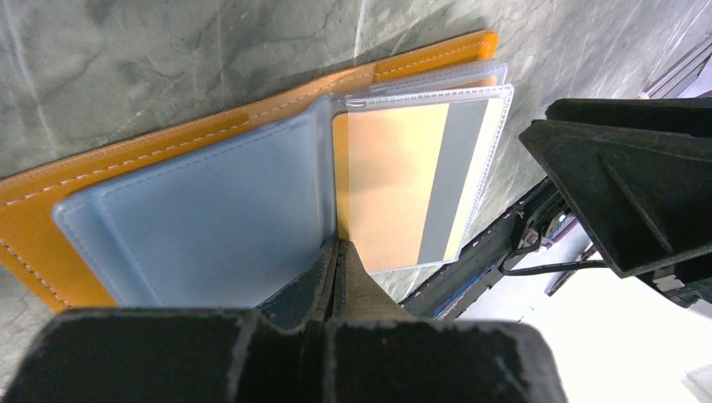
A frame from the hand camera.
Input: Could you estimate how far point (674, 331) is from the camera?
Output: about 31.1 inches
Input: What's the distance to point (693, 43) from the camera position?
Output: about 14.5 inches
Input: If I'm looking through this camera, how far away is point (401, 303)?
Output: about 9.9 inches
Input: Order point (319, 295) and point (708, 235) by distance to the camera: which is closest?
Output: point (319, 295)
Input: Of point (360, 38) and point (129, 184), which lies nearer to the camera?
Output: point (129, 184)
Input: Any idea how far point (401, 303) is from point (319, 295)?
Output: about 6.9 inches
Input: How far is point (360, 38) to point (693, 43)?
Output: about 17.5 inches
